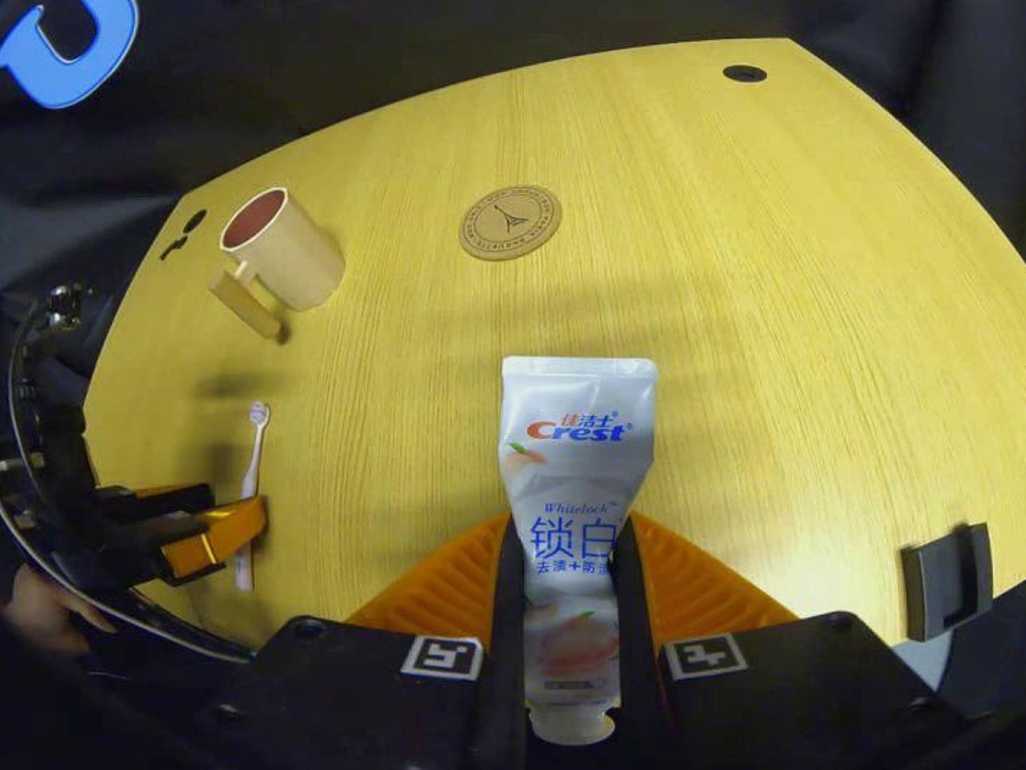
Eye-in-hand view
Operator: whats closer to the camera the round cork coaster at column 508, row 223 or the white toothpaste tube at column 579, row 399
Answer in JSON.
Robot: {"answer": "white toothpaste tube"}
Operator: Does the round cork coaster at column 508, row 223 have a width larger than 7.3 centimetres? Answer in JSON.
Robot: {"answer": true}
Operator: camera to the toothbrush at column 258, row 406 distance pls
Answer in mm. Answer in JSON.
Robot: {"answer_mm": 324}
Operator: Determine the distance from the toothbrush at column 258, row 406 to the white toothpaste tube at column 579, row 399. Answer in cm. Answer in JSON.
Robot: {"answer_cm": 33.1}
